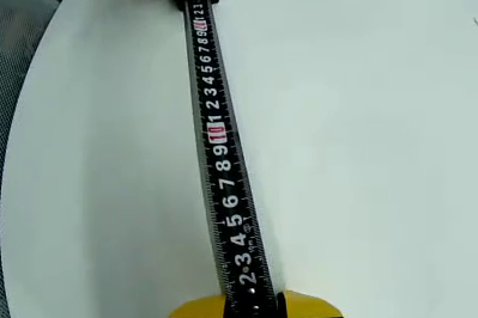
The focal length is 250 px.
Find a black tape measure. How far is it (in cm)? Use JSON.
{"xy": [236, 238], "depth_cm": 12.1}
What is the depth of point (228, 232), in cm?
12.2
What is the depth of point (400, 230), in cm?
13.3
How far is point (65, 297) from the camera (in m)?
0.121
